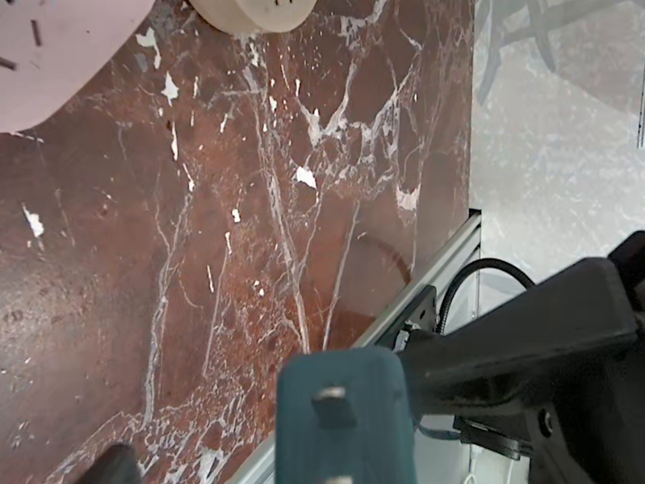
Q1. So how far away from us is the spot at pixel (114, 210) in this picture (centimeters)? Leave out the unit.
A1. 24.0

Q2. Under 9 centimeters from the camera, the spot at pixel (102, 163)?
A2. No

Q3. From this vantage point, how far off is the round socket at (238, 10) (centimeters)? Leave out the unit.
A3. 24.6

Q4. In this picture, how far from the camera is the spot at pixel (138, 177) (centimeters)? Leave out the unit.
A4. 24.8

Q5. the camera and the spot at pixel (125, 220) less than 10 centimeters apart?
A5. No

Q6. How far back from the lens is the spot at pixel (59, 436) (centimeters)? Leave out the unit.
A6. 23.9

